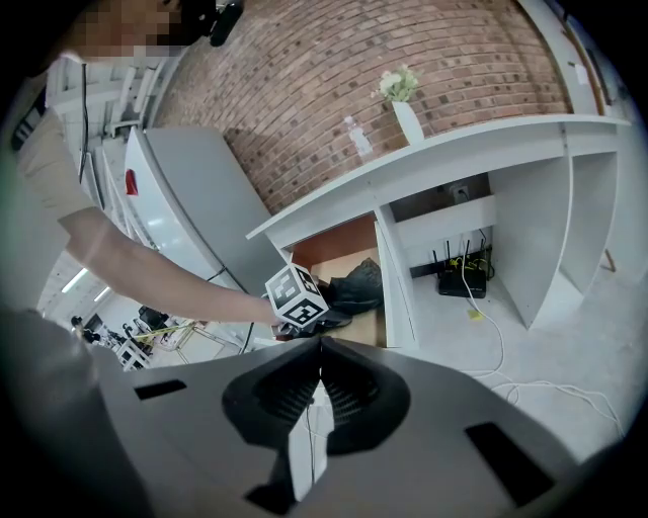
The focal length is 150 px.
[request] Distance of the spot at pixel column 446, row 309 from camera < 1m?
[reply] Yes.
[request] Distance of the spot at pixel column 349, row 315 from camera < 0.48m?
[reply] Yes.
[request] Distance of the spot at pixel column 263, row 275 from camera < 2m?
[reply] Yes.
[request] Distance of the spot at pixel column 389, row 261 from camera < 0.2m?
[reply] No.
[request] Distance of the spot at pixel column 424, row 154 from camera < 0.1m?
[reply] No.
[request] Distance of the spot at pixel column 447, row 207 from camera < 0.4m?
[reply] No.
